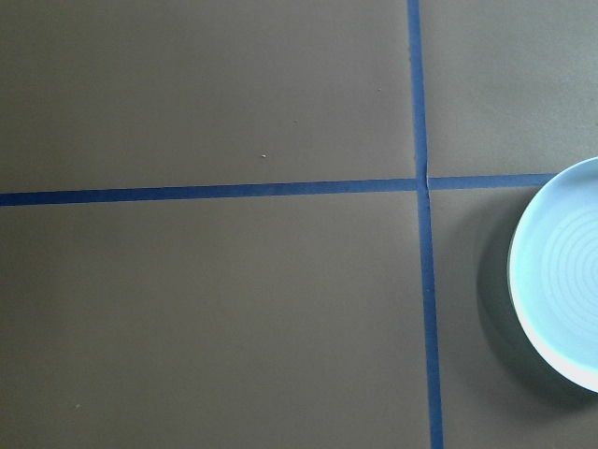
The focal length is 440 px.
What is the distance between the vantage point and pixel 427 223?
0.357 metres

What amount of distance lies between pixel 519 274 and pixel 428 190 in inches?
3.82

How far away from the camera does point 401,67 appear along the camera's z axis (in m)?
0.366

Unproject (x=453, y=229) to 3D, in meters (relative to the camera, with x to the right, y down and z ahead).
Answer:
(0.126, -0.003, 0.357)

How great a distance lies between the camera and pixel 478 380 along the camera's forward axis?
0.349 metres

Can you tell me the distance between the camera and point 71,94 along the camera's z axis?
35.9 cm

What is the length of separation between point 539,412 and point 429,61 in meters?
0.297

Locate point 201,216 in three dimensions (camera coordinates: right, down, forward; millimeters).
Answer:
(-78, -13, 354)

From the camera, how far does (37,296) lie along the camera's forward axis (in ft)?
1.137

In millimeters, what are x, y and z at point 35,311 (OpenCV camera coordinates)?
(-207, 62, 346)

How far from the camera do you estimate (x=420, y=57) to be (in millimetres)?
367

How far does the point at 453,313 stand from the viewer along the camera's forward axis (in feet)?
1.156

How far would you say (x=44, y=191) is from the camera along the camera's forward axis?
0.353 metres

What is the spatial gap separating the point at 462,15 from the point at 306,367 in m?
0.318

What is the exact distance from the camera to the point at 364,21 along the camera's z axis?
368 mm

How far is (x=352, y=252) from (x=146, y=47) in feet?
0.785

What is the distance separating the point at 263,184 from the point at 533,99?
0.770 ft

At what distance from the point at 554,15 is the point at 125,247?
405 mm
